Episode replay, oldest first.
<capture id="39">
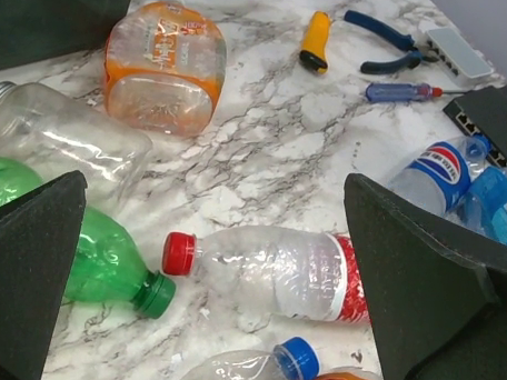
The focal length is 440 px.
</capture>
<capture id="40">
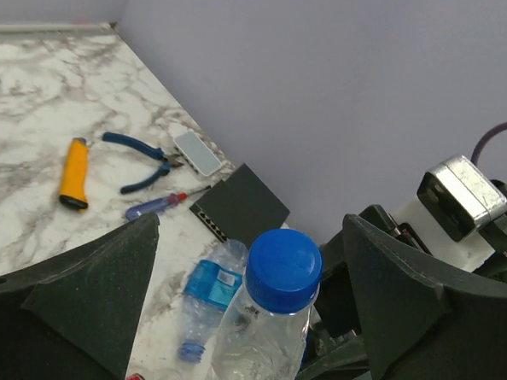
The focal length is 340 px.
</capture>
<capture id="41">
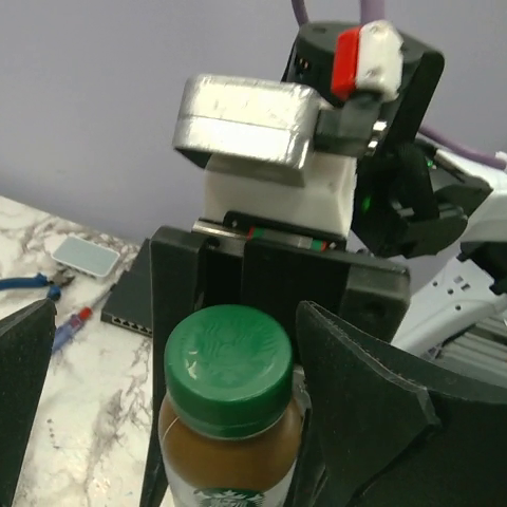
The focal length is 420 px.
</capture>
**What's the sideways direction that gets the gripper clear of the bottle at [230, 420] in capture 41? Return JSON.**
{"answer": "left"}

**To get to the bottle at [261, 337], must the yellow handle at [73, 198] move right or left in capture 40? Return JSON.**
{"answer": "right"}

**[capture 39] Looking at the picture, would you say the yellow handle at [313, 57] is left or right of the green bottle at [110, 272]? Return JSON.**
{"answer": "right"}

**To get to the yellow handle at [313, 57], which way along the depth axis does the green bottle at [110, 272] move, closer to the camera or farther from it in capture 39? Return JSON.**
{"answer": "farther"}

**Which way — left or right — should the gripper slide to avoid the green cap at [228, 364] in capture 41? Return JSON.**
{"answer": "left"}

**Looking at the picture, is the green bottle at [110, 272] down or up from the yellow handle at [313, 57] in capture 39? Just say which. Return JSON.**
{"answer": "down"}

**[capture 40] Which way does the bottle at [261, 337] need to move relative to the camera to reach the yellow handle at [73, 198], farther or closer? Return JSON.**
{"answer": "farther"}

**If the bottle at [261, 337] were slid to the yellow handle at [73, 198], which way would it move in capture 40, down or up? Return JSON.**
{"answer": "up"}

